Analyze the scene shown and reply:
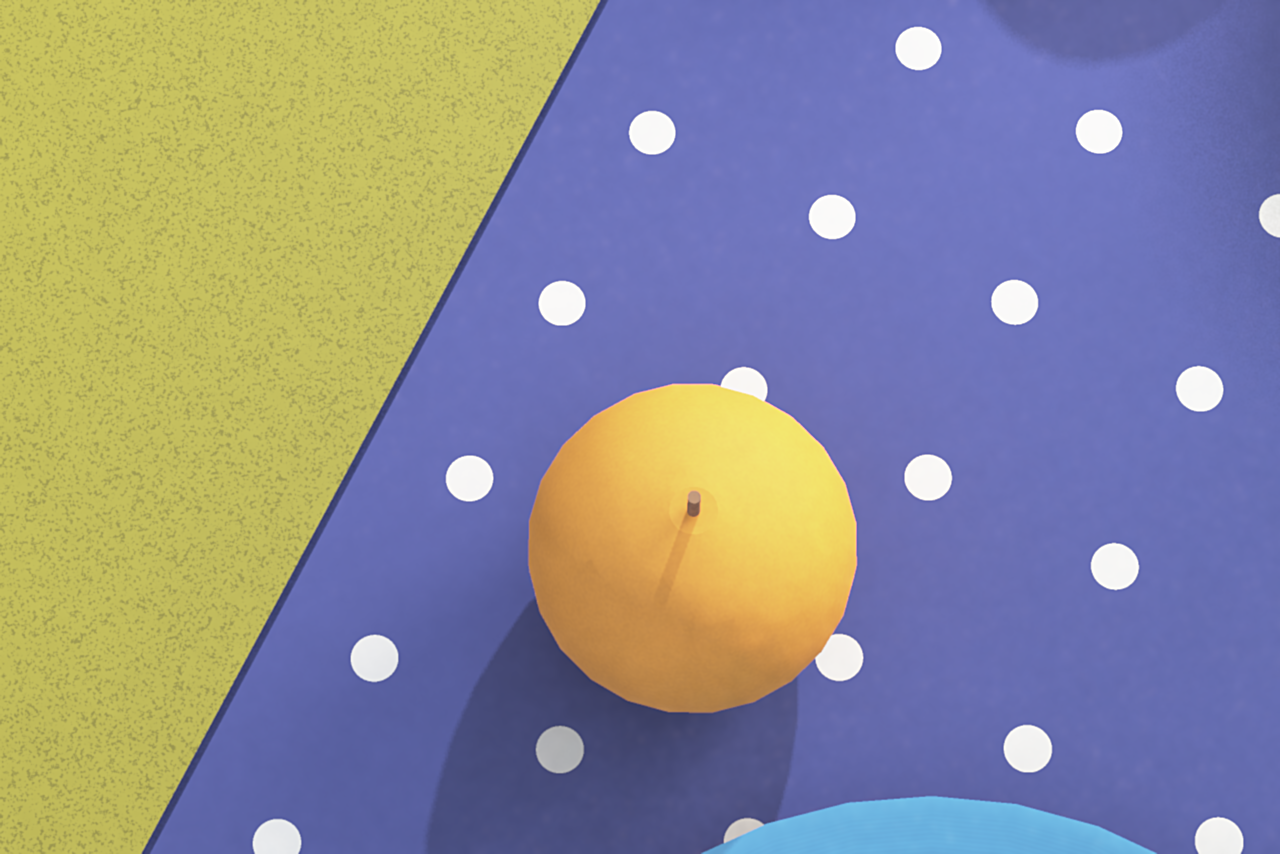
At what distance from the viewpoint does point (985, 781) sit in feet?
2.424

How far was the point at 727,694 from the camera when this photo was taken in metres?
0.707

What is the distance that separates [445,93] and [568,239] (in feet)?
3.079

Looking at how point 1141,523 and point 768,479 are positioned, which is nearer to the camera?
point 768,479

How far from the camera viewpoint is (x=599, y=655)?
704 mm

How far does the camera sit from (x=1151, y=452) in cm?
75.7

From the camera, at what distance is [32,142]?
66.65 inches

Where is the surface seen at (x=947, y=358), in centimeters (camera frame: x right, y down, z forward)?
(6.3, -1.4, 76.2)

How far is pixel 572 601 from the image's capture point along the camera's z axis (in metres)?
0.702

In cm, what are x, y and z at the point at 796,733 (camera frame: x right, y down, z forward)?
(3.1, 6.1, 74.2)

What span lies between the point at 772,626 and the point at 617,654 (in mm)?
30

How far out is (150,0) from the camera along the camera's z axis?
1.711 meters

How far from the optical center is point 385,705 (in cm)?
74.3

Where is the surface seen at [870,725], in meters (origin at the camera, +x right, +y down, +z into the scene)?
(0.046, 0.060, 0.742)

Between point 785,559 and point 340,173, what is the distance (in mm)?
1016

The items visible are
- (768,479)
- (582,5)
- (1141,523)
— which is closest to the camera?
(768,479)

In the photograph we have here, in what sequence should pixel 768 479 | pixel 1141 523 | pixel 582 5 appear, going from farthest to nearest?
pixel 582 5 > pixel 1141 523 > pixel 768 479

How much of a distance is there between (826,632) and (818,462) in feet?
0.107

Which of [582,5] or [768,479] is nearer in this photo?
[768,479]

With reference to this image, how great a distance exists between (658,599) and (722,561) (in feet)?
0.046

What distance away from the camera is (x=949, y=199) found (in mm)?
772

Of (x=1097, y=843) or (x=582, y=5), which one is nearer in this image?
(x=1097, y=843)

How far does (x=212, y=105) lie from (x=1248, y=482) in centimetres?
100.7
